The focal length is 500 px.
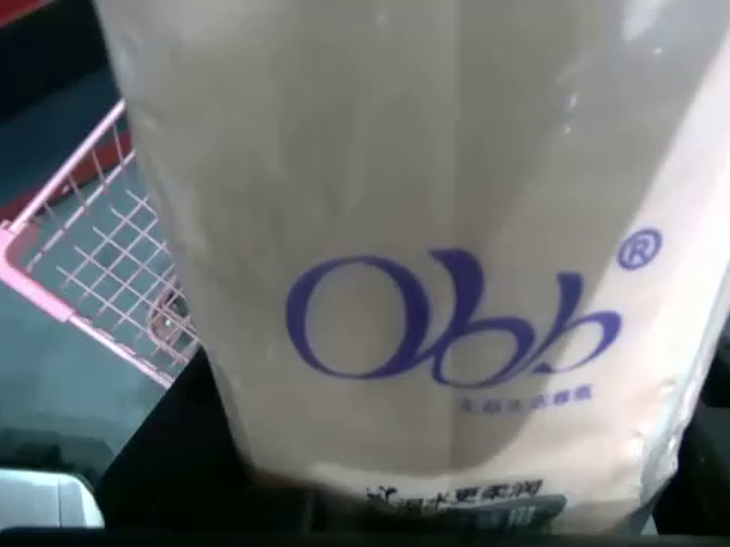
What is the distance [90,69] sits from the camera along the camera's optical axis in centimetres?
99.5

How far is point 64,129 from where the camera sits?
1.002 metres

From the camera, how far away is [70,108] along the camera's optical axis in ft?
3.302

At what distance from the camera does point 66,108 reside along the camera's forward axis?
3.294 feet

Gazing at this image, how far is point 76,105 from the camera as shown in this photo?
100.9 cm

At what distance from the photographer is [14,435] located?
3.076 ft

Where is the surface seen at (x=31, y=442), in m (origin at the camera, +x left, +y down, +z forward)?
(0.597, 0.305, 0.944)

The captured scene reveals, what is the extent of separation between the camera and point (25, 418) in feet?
3.103

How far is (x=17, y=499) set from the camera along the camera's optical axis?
748 millimetres

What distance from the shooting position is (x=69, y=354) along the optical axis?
3.218ft

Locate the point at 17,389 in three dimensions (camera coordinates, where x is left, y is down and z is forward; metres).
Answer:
(0.623, 0.210, 0.949)
